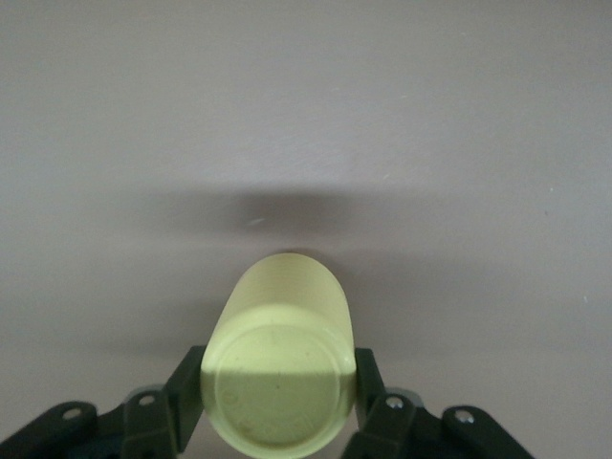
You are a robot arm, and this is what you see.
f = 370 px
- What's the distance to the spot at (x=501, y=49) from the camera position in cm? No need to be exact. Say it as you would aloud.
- twenty-four centimetres
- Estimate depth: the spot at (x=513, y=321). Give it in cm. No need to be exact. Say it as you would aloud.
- twenty-six centimetres
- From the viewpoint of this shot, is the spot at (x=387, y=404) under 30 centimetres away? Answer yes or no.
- yes
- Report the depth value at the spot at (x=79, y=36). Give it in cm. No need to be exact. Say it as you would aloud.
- twenty-three centimetres
